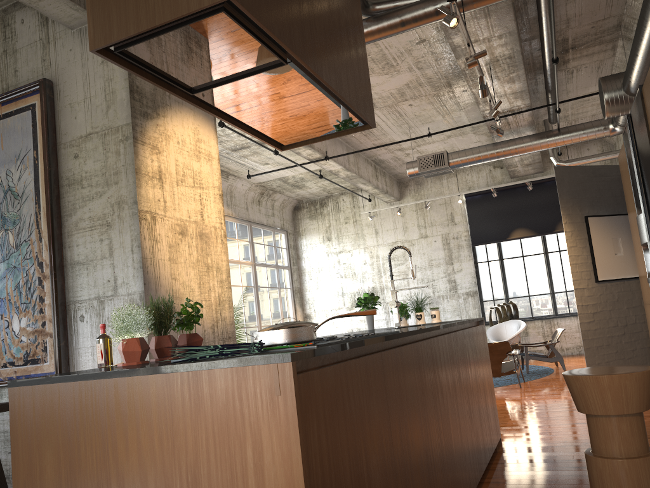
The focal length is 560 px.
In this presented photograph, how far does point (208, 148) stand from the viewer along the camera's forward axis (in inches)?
262

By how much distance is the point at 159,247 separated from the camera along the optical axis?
557 centimetres

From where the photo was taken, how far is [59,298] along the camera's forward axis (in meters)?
5.58

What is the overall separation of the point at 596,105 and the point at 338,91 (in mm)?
10680

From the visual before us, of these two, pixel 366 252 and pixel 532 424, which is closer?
pixel 532 424

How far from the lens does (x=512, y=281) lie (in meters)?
14.7

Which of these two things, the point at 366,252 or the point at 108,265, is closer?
the point at 108,265

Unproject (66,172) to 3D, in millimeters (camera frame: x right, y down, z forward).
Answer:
(-2653, -919, 5771)

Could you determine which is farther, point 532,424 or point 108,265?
point 532,424

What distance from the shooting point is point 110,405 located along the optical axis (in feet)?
6.53

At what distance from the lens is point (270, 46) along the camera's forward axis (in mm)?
2375

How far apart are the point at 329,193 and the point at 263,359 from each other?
15.1 metres

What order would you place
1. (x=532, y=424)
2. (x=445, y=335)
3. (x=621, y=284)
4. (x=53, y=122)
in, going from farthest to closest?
(x=621, y=284), (x=532, y=424), (x=53, y=122), (x=445, y=335)

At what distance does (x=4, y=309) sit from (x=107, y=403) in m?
4.70

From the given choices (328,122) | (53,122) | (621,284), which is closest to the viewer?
(328,122)

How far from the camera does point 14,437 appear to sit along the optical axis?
2.16 m

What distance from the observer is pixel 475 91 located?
28.4ft

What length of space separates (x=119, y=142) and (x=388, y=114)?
6.48m

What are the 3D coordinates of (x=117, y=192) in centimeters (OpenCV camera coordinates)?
(-202, -67, 548)

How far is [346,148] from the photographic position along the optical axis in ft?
40.3

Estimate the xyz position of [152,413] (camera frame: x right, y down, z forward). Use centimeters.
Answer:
(-59, 52, 191)

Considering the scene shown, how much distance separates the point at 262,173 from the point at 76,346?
6.71 m

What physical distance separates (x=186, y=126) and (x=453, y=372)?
4.12 metres
